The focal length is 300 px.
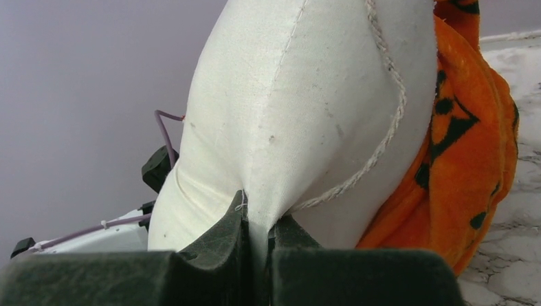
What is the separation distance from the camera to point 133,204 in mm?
832

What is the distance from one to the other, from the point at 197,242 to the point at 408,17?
4.49 inches

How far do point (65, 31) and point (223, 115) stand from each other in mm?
780

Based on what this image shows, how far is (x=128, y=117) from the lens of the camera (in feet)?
2.612

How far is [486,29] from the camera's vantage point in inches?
21.56

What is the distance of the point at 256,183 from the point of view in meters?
0.112

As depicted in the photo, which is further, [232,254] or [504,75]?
[504,75]

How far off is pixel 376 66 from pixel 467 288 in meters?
0.411

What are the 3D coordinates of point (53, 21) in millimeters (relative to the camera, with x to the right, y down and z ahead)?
(-499, -301, 691)

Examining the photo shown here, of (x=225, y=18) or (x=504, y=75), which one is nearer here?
(x=225, y=18)

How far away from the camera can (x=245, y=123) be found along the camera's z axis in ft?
0.396

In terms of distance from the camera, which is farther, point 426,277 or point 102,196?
point 102,196

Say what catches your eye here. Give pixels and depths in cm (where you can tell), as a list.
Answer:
- white pillow (305, 96): 11.1 cm
- pillowcase (464, 144)

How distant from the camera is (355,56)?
0.368ft

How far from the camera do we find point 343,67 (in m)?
0.111

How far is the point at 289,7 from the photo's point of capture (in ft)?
0.376

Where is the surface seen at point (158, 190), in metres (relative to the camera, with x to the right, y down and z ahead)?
(-0.184, 0.062, 0.490)

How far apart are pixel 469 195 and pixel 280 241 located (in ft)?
0.505
